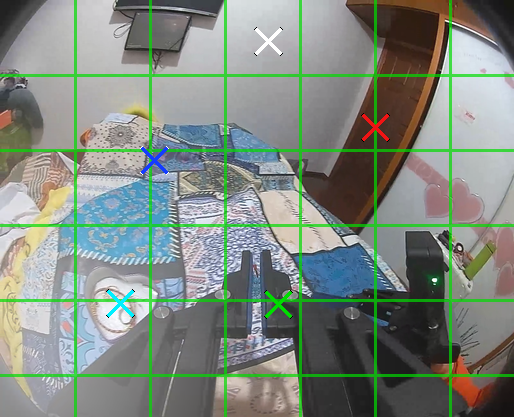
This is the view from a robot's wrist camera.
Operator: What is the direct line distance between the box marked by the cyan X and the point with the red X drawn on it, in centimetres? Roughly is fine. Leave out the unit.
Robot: 223
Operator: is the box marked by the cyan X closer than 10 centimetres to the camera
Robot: No.
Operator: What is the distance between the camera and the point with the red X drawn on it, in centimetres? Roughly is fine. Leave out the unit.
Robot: 166
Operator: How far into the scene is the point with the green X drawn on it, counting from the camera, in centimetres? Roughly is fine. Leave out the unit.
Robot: 8
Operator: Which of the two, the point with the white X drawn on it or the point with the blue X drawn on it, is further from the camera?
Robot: point with the white X drawn on it
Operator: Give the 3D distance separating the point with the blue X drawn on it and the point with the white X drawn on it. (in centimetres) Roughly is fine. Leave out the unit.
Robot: 133
